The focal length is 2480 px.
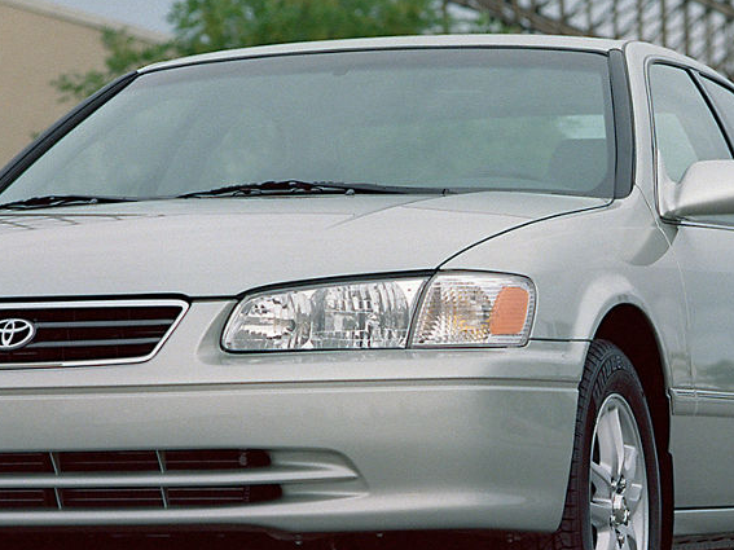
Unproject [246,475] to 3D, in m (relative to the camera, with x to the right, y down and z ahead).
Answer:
(-0.27, 0.44, 5.48)

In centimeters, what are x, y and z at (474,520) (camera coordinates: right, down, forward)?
(24, 54, 549)

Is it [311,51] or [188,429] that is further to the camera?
[311,51]

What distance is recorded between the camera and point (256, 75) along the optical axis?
7.31 m

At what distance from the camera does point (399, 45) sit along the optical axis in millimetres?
7212

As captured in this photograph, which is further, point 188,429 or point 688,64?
point 688,64

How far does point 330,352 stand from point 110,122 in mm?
2078

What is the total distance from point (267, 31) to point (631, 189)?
2248 centimetres

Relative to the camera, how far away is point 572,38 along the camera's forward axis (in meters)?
7.27

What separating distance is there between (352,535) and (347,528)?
0.32 feet

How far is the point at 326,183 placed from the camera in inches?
256

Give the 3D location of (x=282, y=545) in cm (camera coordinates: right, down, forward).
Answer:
(-19, 61, 560)

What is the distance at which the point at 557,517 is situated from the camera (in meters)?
5.65

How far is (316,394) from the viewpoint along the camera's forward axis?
545 centimetres

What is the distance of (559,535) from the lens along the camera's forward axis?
5.74 meters

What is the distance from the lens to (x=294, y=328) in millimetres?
5527

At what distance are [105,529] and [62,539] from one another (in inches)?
4.8

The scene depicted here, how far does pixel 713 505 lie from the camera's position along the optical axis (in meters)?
6.89

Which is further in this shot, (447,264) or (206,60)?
(206,60)

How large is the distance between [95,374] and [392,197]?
1086 mm

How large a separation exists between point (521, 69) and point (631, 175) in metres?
0.65
